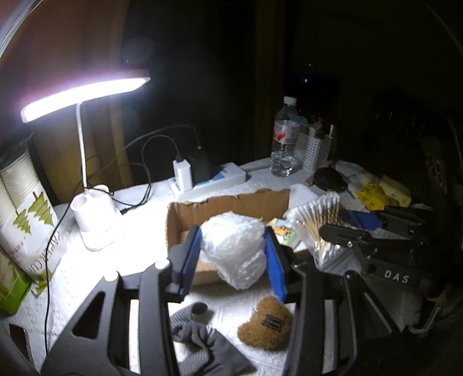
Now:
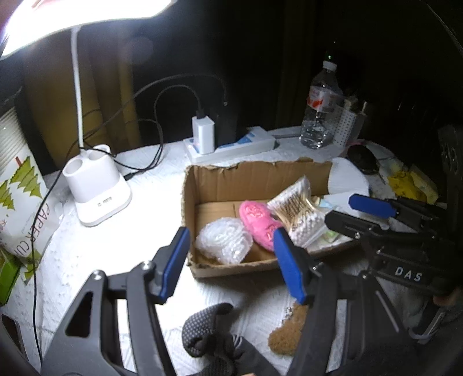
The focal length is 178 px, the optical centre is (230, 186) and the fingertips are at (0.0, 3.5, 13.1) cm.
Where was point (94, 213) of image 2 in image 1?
[97, 240]
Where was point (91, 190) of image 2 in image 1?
[93, 222]
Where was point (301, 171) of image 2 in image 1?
[261, 199]
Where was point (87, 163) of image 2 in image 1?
[90, 200]
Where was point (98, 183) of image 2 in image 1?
[100, 216]
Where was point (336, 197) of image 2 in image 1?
[292, 216]
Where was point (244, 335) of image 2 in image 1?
[218, 329]
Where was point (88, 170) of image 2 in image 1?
[91, 205]
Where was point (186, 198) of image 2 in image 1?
[169, 227]
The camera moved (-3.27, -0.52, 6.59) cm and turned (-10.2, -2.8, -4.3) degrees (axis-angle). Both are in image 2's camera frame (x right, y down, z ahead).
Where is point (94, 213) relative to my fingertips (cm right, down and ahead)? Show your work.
In image 1: (97, 240)
Lens distortion: too large to triangulate
Estimated depth ≈ 21.1 cm
Right of the camera ≈ -20.6 cm
Down from the camera ≈ 4.0 cm
From the fingertips = (right, down, depth) − fingertips = (-20.6, 4.0, 21.1) − (0.0, 3.5, 13.1) = (-20.6, 0.5, 8.0) cm
Between the fingers? no
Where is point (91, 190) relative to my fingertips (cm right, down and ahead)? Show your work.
In image 1: (93, 222)
Lens distortion: too large to triangulate
Estimated depth ≈ 21.7 cm
Right of the camera ≈ -21.9 cm
Down from the camera ≈ 0.7 cm
From the fingertips = (right, down, depth) − fingertips = (-21.9, 0.7, 21.7) − (0.0, 3.5, 13.1) = (-21.9, -2.8, 8.6) cm
Between the fingers? no
